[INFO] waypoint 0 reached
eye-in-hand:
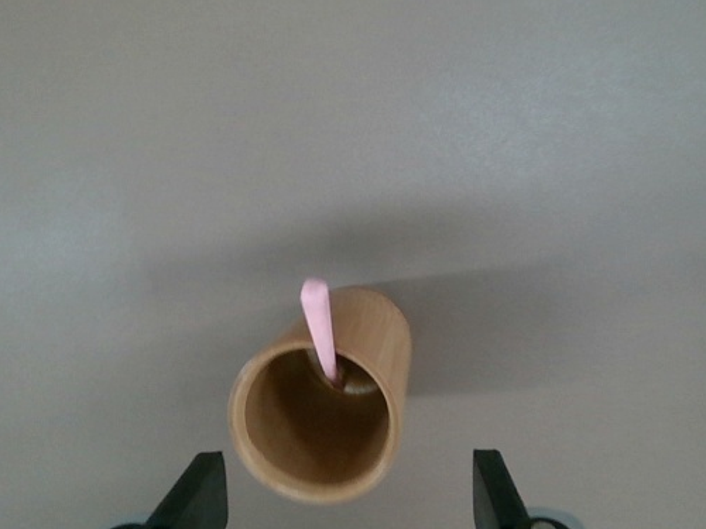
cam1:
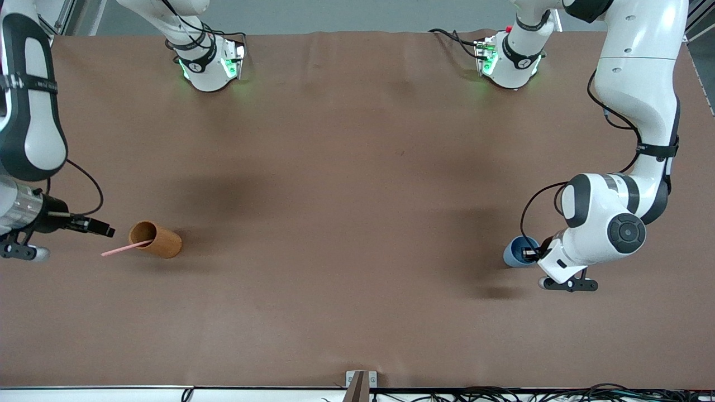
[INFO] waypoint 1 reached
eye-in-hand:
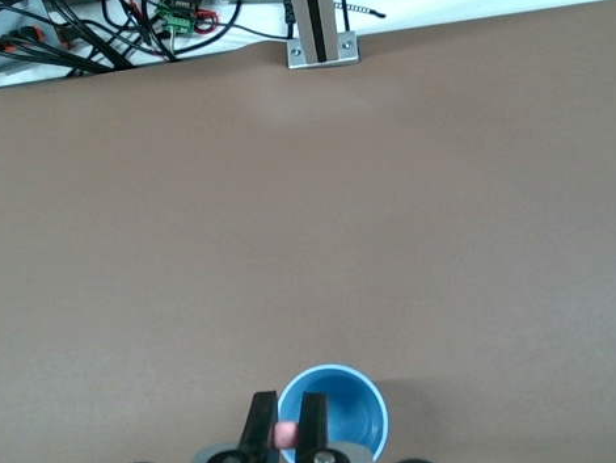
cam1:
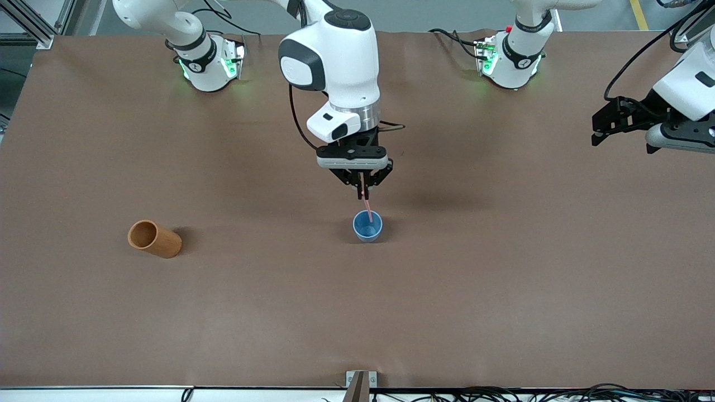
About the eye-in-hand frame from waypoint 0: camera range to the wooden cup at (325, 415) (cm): 35
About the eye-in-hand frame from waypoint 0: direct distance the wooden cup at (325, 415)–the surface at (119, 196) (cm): 21
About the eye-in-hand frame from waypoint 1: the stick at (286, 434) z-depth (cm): 14
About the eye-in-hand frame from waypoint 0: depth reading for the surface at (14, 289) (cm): 41
